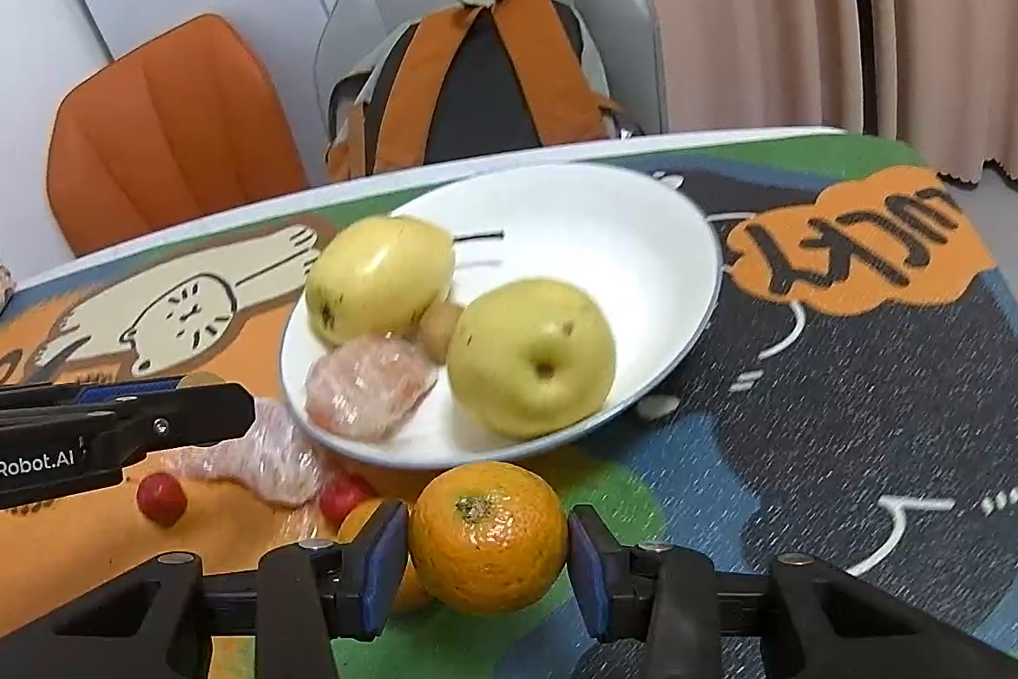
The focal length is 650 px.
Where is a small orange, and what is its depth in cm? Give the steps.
Position in the image: (489, 530)
Edge pixels: (488, 462), (488, 614)
Size in pixels = 614 − 462 = 152 px
Real size ≈ 3.3 cm
Depth = focal length × real size / size in pixels = 650 × 3.3 / 152 = 14.1 cm
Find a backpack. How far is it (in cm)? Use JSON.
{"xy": [498, 71], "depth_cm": 66.9}
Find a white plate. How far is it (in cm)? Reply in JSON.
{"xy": [600, 227], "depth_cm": 33.2}
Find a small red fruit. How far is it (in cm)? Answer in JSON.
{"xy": [160, 498], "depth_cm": 28.5}
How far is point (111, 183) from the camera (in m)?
1.01
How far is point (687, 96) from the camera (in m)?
1.41
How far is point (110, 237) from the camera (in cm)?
102.7
